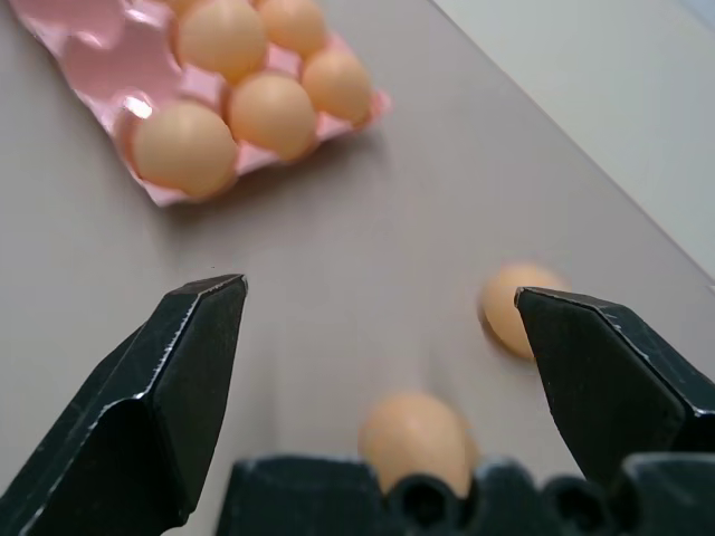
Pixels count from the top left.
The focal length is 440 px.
Q1. What is the distance between the camera and the surface at (226, 377)? Give it in cm. Just the number.
A1. 8.6

Q2. Range to the surface at (143, 348)? Give it in cm. Just the number.
A2. 6.3

Q3. I'd like the distance from the camera to the surface at (101, 84). Give it in cm. Just the number.
A3. 19.1

Q4. Tell me how far it is between the surface at (143, 348) and the surface at (626, 372). Give it in cm. Just the number.
A4. 7.2

Q5. Would the surface at (122, 72) be farther from the viewpoint than the surface at (170, 402)? Reply YES or NO.
A5. YES

Q6. Judging from the image, how far is the surface at (122, 72) from the surface at (215, 333)? Give it in cm. Just the number.
A6. 17.4

